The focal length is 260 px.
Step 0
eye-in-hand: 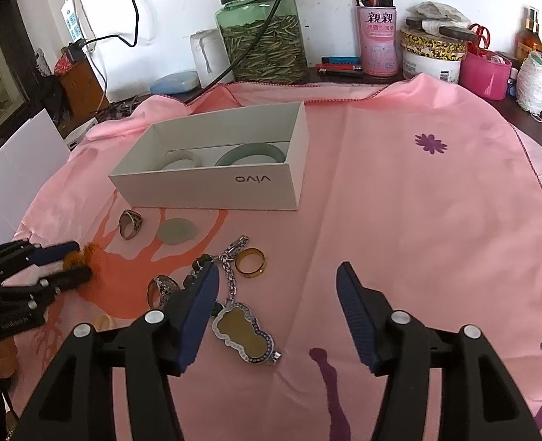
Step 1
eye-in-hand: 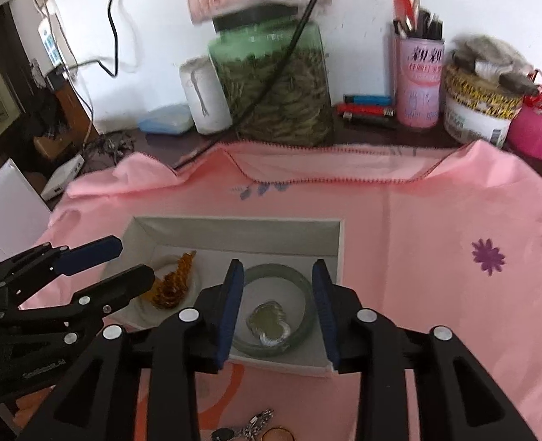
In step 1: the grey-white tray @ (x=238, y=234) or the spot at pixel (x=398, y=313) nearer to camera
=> The spot at pixel (x=398, y=313)
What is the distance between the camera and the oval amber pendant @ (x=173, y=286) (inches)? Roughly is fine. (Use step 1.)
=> Approx. 7 inches
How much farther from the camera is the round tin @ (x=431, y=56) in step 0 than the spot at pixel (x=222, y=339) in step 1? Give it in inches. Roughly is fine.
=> 6 inches
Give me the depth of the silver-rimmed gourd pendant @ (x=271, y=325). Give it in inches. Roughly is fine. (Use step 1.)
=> Approx. 6 inches
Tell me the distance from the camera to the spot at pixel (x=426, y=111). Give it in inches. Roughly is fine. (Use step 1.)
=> Approx. 10 inches
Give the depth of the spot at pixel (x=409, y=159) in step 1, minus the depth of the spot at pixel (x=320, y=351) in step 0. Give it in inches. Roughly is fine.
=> 3 inches
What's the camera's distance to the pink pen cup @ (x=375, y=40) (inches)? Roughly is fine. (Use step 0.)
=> Approx. 11 inches
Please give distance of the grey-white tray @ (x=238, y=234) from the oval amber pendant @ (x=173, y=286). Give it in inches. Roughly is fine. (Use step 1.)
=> Approx. 3 inches
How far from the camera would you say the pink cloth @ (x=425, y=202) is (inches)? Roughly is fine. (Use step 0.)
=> Approx. 7 inches
